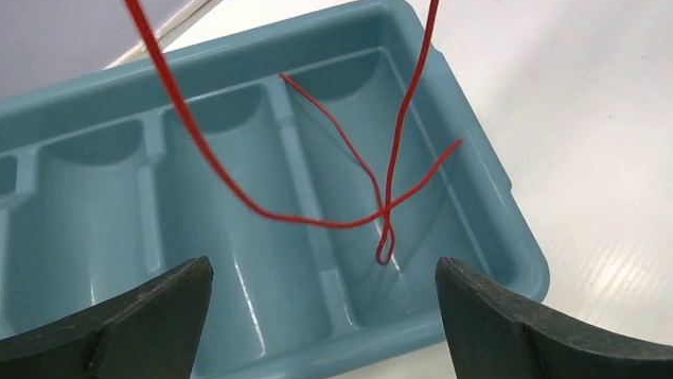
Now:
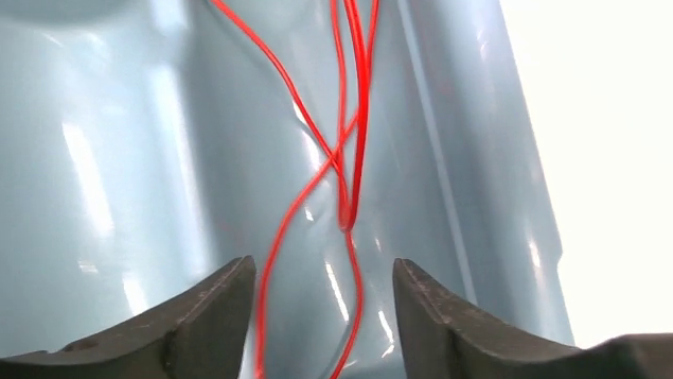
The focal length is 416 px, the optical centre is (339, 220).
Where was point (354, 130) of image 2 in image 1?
[386, 170]
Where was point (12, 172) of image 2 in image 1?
[184, 200]
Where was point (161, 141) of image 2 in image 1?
[288, 160]
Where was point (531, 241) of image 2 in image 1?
[493, 178]
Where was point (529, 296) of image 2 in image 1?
[497, 204]
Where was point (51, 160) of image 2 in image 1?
[201, 198]
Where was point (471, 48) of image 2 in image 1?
[446, 100]
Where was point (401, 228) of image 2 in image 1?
[423, 220]
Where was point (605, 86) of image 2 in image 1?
[532, 137]
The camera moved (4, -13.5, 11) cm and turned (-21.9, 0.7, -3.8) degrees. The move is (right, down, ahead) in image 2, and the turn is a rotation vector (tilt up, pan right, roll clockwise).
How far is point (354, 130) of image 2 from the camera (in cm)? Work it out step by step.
In image 1: (386, 170)
Lens distortion: small
Corrected for the turn = (386, 170) rotated by (21.9, -0.7, 3.8) degrees = (396, -4)
Disparity in y = -4 - 130 = -134 px
Pixels from centre = -4 - 220 = -224 px
Depth = (focal length * move down - pixels from centre * move ahead) / disparity = (416 * (-13.5) - (-224) * 11) / (-134) = (-5616 - (-2464)) / (-134) = -3152 / (-134) = 23.5 cm
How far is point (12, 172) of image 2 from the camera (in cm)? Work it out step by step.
In image 1: (184, 200)
Lens distortion: small
Corrected for the turn = (184, 200) rotated by (21.9, -0.7, 3.8) degrees = (169, 16)
Disparity in x = 169 - 12 = 157 px
Pixels from centre = 169 - 339 = -170 px
Depth = (focal length * move right - pixels from centre * move ahead) / disparity = (416 * 4 - (-170) * 11) / 157 = (1664 - (-1870)) / 157 = 3534 / 157 = 22.5 cm
